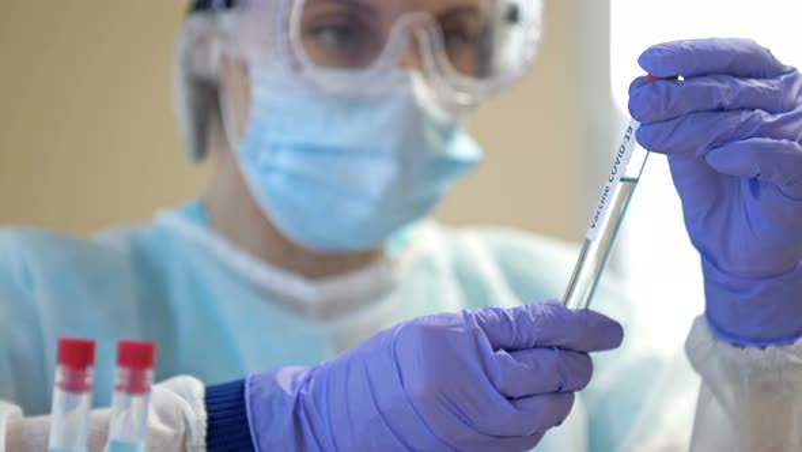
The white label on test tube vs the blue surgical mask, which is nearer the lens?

The white label on test tube

